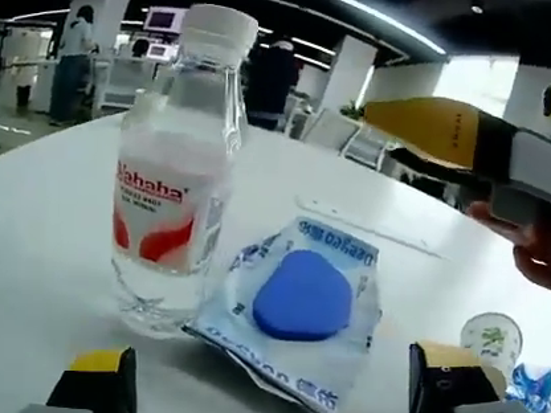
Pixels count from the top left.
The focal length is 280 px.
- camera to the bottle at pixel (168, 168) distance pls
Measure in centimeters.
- The bottle at pixel (168, 168) sits about 10.0 cm away.
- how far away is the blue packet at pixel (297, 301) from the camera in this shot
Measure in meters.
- 0.206 m or so.
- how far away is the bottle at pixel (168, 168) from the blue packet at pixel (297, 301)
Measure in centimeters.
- It's about 14.9 cm.
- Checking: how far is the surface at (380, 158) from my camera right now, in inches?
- Depth: 125.6 in.
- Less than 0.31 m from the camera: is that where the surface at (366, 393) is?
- yes
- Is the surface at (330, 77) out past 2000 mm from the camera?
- yes
